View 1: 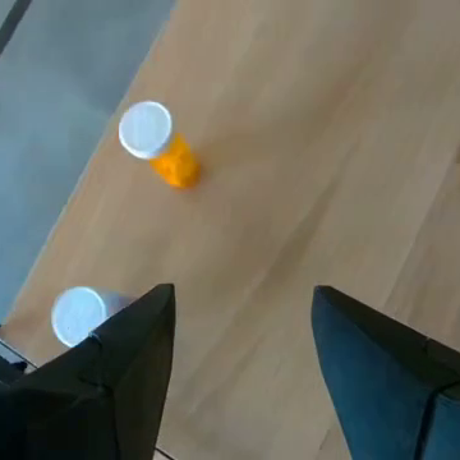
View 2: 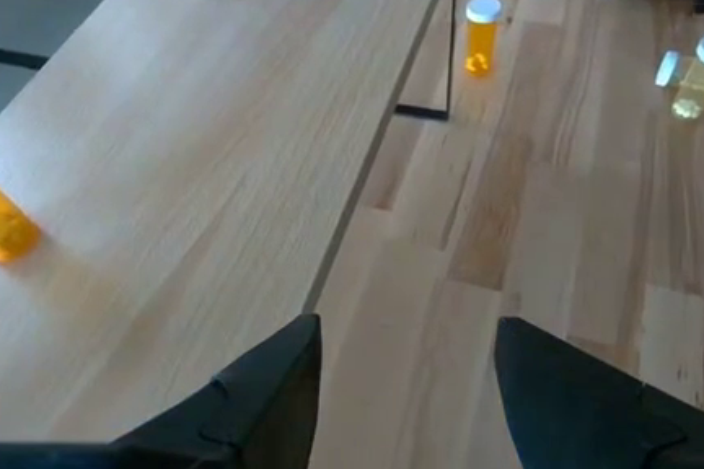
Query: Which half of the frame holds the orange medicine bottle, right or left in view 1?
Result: left
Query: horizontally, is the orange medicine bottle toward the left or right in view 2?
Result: right
